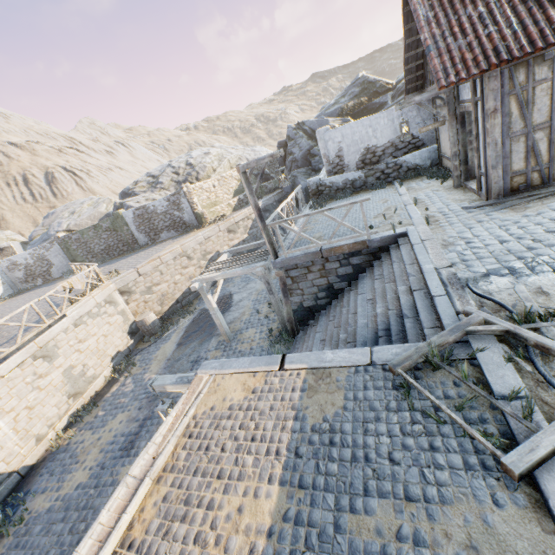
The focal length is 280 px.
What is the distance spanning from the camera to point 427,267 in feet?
17.8

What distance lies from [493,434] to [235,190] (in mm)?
23691

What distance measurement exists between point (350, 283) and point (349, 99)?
23768 millimetres

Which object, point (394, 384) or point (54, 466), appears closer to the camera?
point (394, 384)

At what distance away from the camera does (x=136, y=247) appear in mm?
22344

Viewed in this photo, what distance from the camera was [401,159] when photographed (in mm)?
12180

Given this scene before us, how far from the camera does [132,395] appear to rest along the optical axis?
35.5 ft

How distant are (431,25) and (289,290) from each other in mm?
7780

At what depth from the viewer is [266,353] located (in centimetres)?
1016

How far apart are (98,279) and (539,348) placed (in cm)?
1781

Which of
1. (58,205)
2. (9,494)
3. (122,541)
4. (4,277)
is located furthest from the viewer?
(58,205)

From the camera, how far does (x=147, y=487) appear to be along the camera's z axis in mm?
3328

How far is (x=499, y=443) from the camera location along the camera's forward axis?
8.32 feet

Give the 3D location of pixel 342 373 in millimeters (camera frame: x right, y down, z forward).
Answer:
(909, 1348, 3902)

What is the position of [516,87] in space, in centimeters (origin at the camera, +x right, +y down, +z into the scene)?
(510, -406, 593)

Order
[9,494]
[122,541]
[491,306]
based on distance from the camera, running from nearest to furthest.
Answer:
[122,541] → [491,306] → [9,494]

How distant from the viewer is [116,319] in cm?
1409

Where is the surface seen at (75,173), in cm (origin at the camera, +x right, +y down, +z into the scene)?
(-3598, -1857, 4931)

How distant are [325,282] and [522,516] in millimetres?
6999

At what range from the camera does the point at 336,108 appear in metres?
25.0

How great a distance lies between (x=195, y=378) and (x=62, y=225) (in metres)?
27.8

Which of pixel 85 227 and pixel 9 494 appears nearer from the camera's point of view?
pixel 9 494

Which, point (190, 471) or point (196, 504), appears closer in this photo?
point (196, 504)
